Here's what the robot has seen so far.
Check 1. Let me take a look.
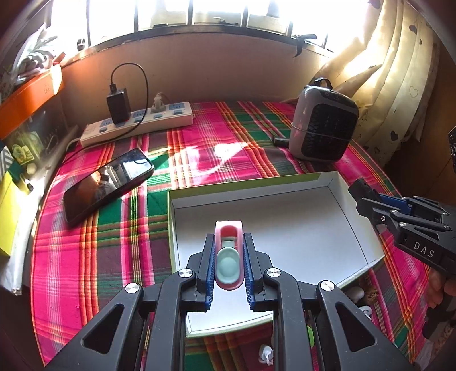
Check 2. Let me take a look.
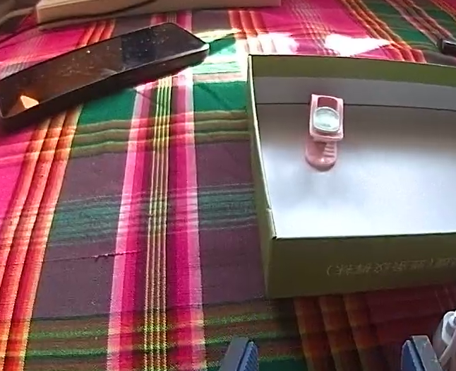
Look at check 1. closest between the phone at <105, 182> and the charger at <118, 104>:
The phone.
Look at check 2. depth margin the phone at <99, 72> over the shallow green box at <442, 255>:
142 millimetres.
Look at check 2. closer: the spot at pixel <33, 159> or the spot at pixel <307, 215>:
The spot at pixel <307, 215>.
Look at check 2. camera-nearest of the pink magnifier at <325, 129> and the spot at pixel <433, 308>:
The spot at pixel <433, 308>.
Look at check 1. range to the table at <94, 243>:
166 millimetres.
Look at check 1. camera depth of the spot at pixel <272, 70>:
404 millimetres.
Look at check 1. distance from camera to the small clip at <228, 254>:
106 millimetres.
